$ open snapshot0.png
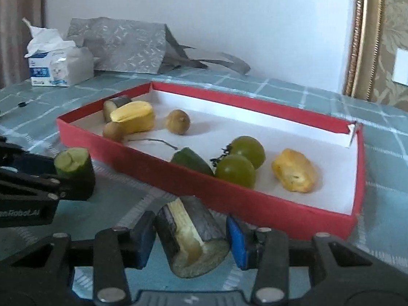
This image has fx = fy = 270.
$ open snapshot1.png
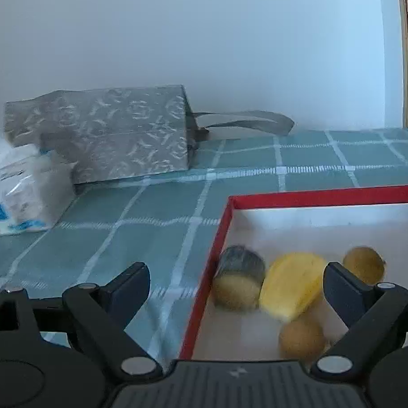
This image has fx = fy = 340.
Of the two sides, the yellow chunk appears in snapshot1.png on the right.
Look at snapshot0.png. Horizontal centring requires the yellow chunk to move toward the right.
